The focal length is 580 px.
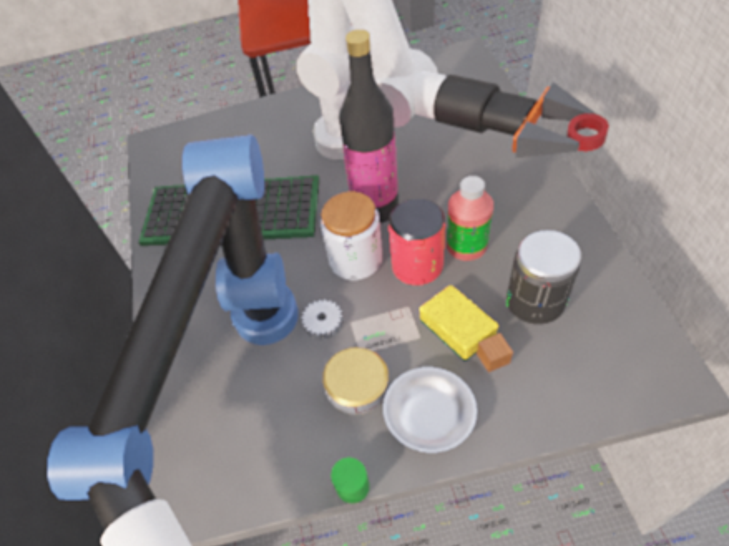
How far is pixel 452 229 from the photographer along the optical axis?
84.8 cm

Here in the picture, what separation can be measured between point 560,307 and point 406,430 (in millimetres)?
257

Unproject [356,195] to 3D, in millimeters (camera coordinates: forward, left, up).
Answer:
(828, 13, 109)

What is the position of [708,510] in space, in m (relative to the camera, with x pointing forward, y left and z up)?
(1.373, -0.773, -0.540)

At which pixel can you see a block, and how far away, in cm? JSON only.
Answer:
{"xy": [494, 352], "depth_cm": 75.6}

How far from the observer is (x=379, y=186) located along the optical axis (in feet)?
2.878

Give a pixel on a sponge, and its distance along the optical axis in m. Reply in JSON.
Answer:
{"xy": [457, 322], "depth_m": 0.783}

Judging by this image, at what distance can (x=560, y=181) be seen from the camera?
960 millimetres

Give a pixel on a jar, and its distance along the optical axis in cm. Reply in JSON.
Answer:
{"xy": [542, 276], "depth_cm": 72.5}

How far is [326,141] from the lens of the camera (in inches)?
40.08

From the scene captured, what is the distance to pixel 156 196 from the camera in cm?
100.6

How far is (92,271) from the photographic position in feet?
3.901

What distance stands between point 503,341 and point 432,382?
0.105m

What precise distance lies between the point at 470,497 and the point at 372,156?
957 millimetres

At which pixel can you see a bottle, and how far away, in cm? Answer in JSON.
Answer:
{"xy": [469, 219], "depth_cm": 81.4}

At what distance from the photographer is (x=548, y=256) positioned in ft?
2.418

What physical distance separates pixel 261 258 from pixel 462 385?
0.301 metres

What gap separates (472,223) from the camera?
2.682 ft
